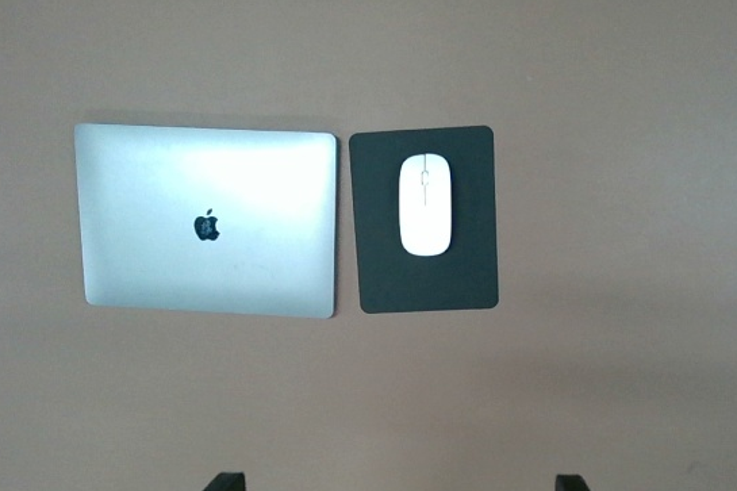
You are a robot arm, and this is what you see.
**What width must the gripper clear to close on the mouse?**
5.8 cm or so.

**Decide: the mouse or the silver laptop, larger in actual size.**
The bigger one is the silver laptop.

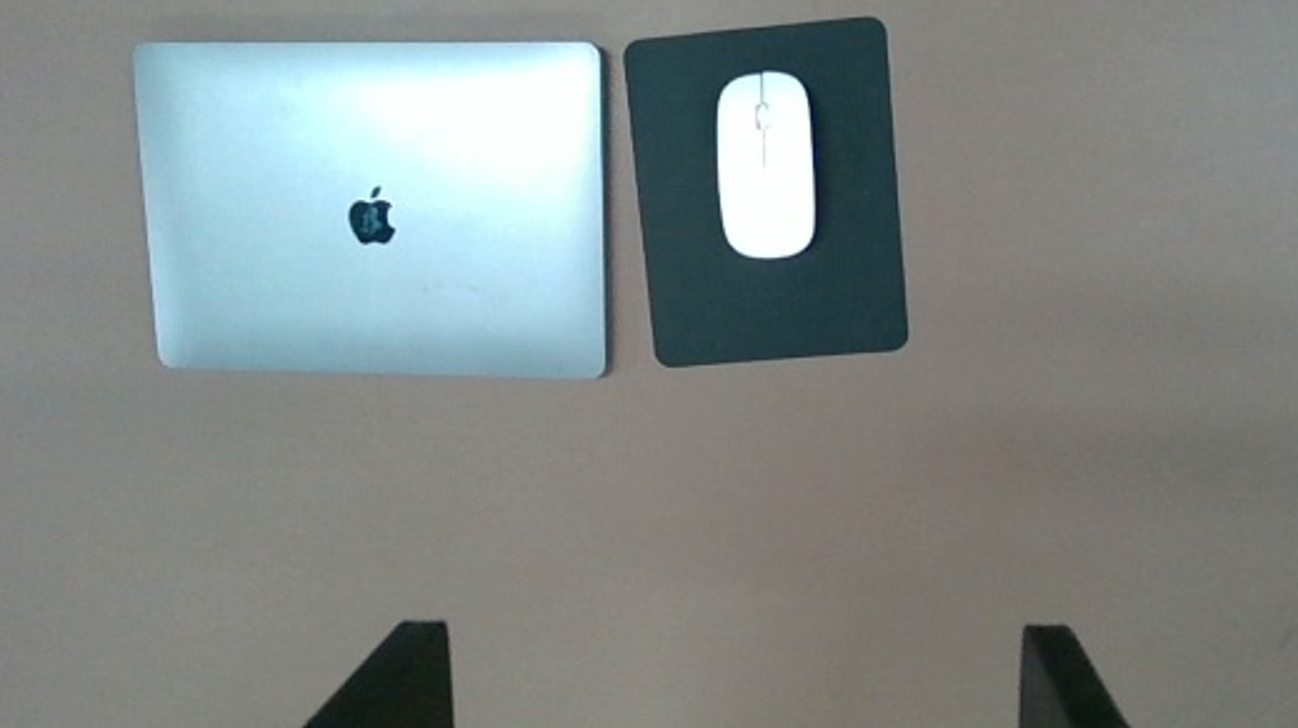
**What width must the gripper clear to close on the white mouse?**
5.8 cm or so.

